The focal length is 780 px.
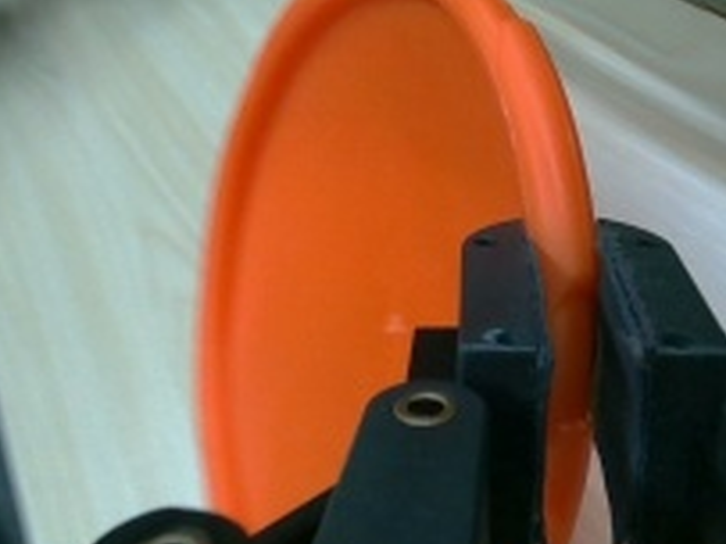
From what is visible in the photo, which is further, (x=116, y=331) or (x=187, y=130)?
(x=187, y=130)

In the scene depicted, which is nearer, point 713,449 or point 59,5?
point 713,449

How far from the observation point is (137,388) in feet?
0.833

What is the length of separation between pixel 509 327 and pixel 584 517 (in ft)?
0.345

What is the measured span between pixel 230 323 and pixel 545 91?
5.87 inches

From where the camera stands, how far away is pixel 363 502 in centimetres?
6.2

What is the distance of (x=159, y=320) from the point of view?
266 millimetres

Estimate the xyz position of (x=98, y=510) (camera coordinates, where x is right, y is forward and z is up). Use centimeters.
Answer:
(-7.3, 23.6, -6.7)

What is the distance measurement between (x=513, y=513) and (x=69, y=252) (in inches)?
10.40

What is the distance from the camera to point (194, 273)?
0.270 m

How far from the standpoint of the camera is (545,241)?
0.094 metres

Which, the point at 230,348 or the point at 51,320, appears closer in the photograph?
the point at 230,348

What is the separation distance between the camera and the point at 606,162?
0.210 m

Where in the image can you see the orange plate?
[370,241]

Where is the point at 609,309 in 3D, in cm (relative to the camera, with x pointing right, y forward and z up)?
(2.8, 8.6, -0.4)

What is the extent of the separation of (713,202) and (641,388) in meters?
0.134

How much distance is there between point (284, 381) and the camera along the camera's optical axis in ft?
0.701

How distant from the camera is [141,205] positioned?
305 millimetres
